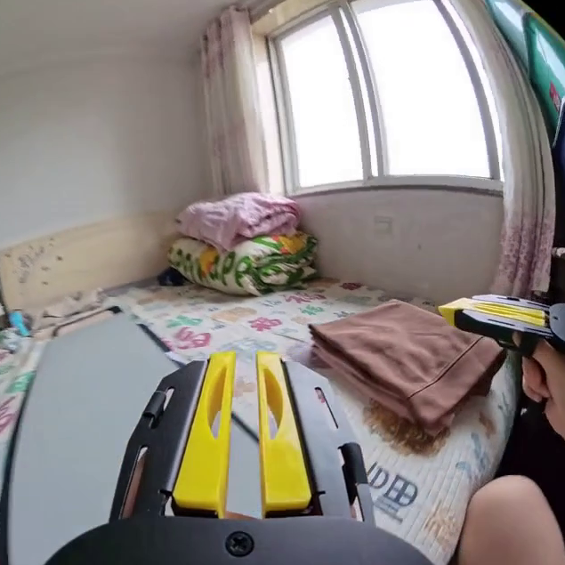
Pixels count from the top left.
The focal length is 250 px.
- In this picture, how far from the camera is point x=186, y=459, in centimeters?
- I'd estimate 5.6 cm.
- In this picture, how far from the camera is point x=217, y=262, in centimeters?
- I'd estimate 121.9 cm.
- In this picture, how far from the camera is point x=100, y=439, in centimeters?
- I'd estimate 27.9 cm.
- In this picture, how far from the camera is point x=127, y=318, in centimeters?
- I'd estimate 94.7 cm.
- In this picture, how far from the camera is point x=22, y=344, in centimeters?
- I'd estimate 76.5 cm.
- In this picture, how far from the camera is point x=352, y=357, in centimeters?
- I'd estimate 49.9 cm.
